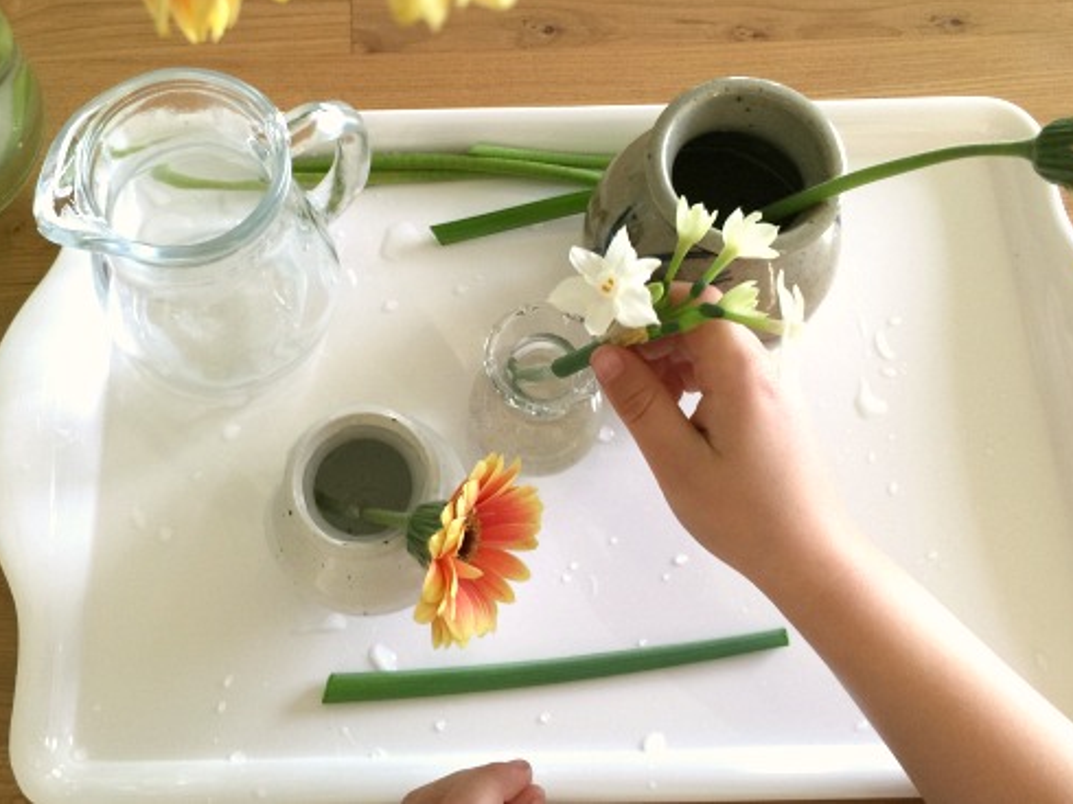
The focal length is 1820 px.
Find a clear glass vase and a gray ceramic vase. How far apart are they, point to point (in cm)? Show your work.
Clear glass vase: at (535, 393), depth ≈ 65.5 cm
Gray ceramic vase: at (728, 176), depth ≈ 62.5 cm
Offset across the image ≈ 9.9 cm
Depth offset = 65.5 - 62.5 = 3.0 cm
Total distance = √(offset across the image² + depth offset²) = √(9.9² + 3.0²) = 10.3 cm
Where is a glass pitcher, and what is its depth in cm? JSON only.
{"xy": [206, 222], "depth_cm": 65.6}
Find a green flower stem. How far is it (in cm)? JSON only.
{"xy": [541, 669], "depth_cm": 65.1}
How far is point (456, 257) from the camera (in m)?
0.715
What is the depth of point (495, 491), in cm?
58.4
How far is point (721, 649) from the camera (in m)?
0.653
